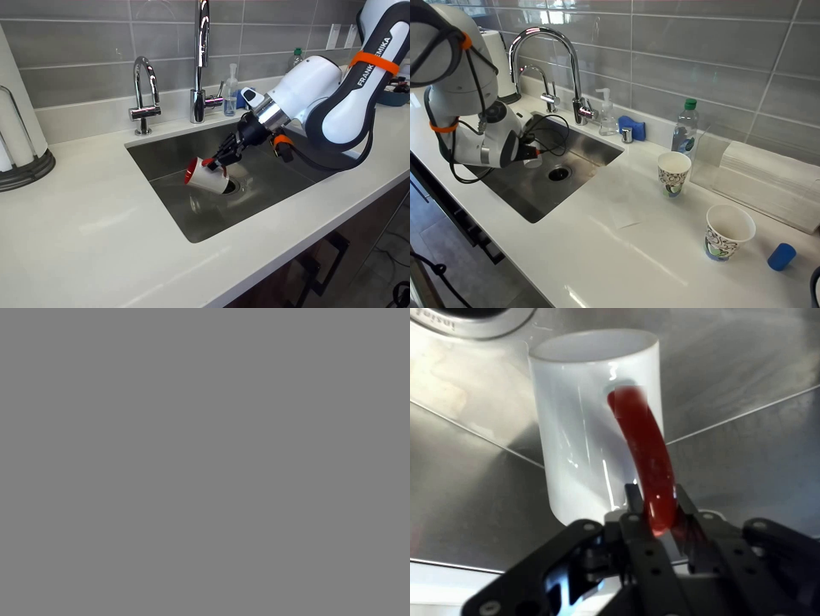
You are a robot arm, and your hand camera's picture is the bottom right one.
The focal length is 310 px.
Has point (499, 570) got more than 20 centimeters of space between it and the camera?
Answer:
yep
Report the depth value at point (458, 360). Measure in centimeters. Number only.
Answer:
26.1
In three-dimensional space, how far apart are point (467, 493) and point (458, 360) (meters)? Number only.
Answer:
0.129
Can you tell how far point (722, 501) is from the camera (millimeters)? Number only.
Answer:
329
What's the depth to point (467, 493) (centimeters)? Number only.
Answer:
31.1
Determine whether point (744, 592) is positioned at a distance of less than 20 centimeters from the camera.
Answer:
yep
